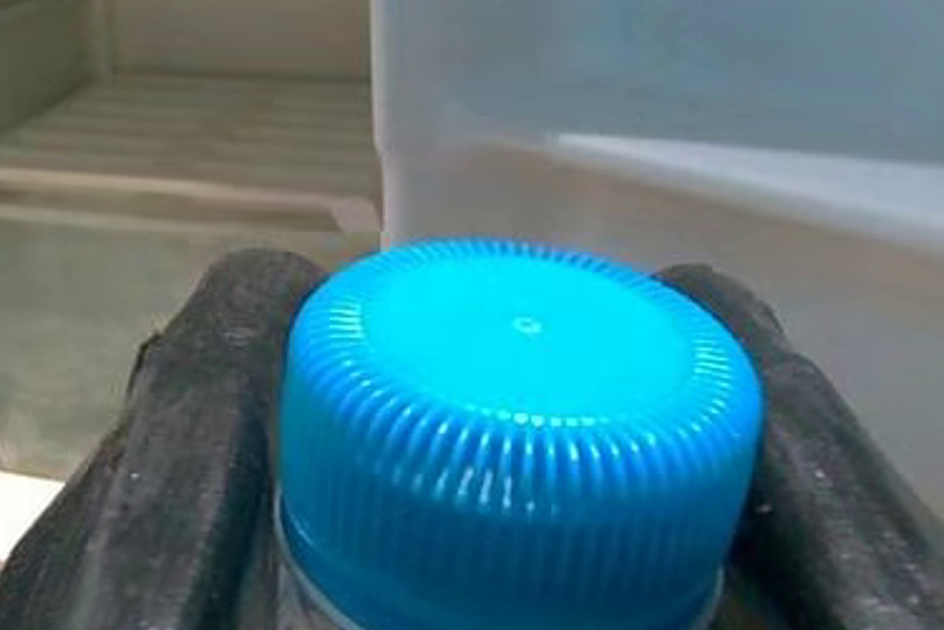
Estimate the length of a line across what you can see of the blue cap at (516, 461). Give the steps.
True size ~ 3.0 cm
Edges: (281, 419), (741, 502)
Apparent size = sqrt((741 - 281)**2 + (502 - 419)**2) = 467 px
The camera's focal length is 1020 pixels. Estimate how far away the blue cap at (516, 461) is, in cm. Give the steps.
Distance from the camera = focal length * true size / apparent size = 1020 * 3.0 / 467 = 6.6 cm
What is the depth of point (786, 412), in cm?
7.1
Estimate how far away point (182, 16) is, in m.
0.861
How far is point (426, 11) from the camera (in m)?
0.325
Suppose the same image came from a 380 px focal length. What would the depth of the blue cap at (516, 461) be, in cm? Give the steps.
Distance from the camera = focal length * true size / apparent size = 380 * 3.0 / 467 = 2.4 cm
